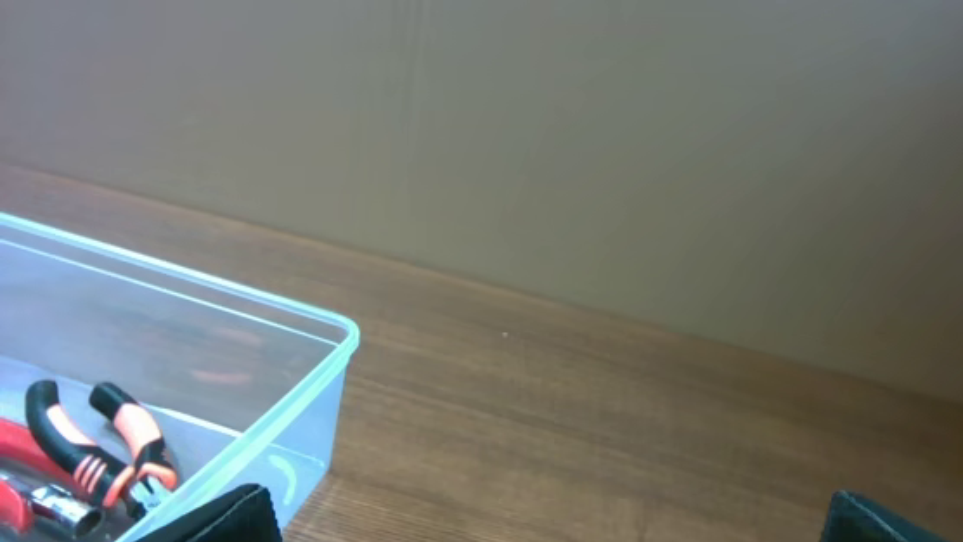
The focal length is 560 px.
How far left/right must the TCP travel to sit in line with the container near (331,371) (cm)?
10.4 cm to the left

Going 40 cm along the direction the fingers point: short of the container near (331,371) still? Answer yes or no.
No

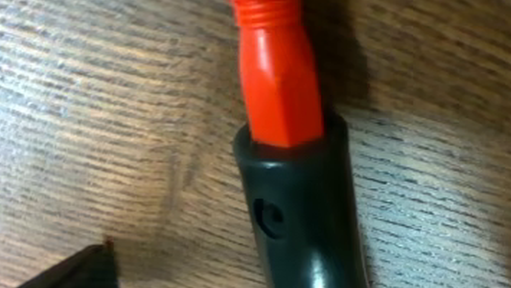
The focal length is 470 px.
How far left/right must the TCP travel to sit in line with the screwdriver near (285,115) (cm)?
0.4 cm to the left

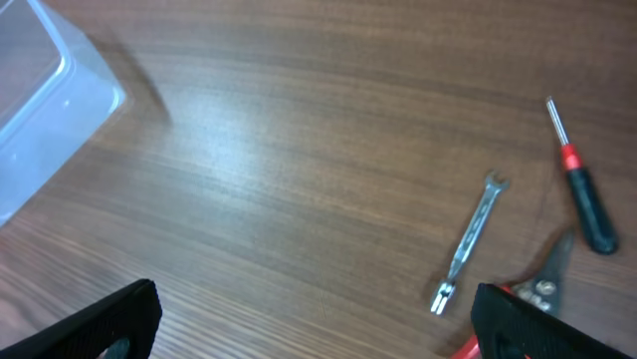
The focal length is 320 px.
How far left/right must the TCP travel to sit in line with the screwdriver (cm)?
23.6 cm to the right

